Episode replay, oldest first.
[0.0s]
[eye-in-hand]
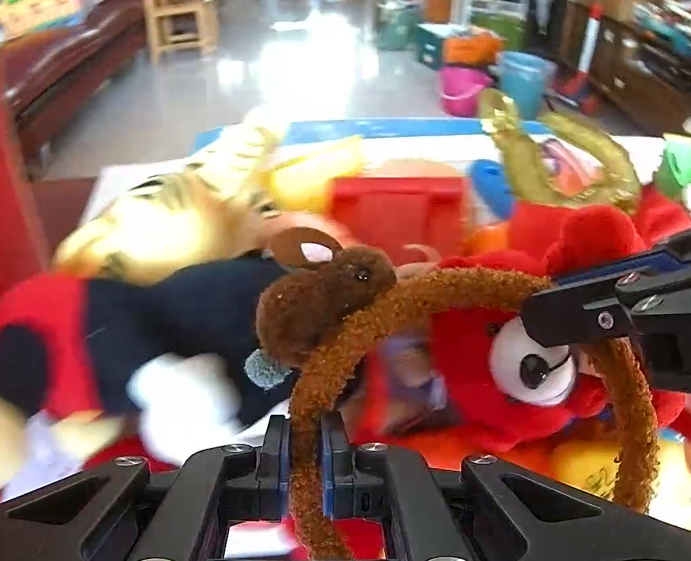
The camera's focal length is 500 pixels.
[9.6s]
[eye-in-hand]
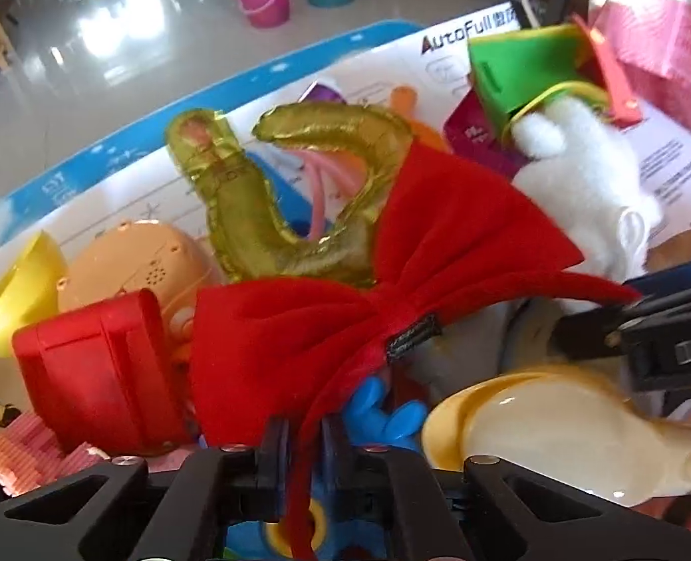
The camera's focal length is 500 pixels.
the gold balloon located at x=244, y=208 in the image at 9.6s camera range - 216 mm.
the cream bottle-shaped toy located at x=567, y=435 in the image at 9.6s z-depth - 117 mm.
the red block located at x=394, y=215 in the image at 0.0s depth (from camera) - 361 mm.
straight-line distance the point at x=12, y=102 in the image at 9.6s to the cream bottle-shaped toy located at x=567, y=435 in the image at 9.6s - 2152 mm.
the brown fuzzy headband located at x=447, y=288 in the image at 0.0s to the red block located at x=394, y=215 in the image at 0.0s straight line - 221 mm.
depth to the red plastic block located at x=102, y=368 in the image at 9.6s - 211 mm.
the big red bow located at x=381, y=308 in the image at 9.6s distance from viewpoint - 164 mm.
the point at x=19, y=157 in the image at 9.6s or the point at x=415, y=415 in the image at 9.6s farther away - The point at x=19, y=157 in the image at 9.6s.
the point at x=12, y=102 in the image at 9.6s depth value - 1581 mm.
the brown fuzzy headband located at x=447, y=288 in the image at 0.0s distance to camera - 146 mm.
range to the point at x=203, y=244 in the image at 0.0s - 282 mm.
